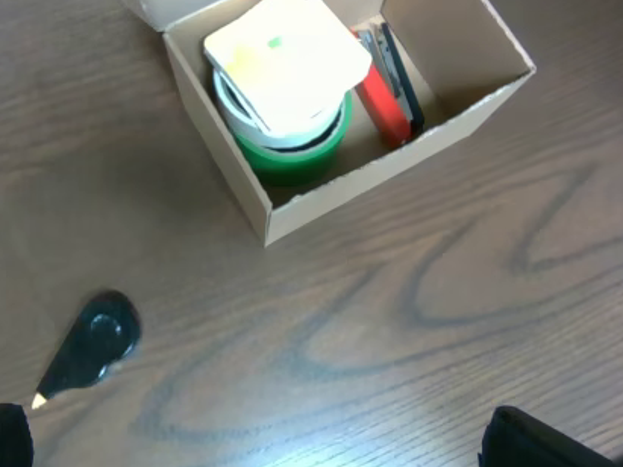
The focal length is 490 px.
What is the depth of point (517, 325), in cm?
36.6
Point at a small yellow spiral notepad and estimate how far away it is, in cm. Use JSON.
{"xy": [290, 59], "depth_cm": 30.5}
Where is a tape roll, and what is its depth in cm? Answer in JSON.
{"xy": [243, 128], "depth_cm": 31.3}
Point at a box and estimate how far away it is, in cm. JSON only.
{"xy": [469, 64], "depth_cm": 34.7}
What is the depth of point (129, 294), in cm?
37.3
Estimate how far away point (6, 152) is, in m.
0.395
